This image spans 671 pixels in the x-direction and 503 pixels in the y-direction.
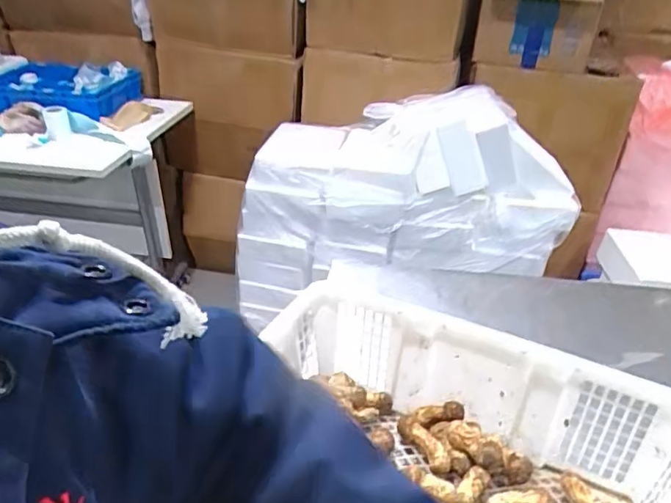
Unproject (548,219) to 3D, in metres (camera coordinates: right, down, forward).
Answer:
(0.594, -0.089, 1.504)

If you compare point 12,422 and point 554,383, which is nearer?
point 12,422

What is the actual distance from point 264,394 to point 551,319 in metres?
0.755

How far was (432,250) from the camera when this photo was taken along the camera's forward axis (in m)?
1.609

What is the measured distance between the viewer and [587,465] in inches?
25.99

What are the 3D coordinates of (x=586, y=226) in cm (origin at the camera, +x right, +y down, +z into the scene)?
(88.9, -8.7, 190.5)

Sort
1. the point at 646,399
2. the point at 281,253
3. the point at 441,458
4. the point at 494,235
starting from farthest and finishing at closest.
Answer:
the point at 281,253 → the point at 494,235 → the point at 441,458 → the point at 646,399

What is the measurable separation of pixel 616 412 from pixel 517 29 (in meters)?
1.237

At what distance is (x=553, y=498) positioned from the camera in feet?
2.103

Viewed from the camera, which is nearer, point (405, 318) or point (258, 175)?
point (405, 318)

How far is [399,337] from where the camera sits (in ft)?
2.330

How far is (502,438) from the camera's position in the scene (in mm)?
691

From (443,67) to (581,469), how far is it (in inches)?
69.83

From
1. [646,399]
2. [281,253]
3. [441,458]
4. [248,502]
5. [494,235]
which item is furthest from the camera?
[281,253]

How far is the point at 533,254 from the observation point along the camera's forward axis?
157.6 cm

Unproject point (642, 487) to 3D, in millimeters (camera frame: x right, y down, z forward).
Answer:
(358, 276, 629)

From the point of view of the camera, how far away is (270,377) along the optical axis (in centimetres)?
35.0

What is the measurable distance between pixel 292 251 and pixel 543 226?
0.749 metres

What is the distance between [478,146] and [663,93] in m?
0.838

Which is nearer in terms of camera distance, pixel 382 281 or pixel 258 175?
pixel 382 281

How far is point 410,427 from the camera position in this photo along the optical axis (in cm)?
69.5

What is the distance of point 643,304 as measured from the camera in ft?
3.104

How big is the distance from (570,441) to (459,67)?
1298 mm
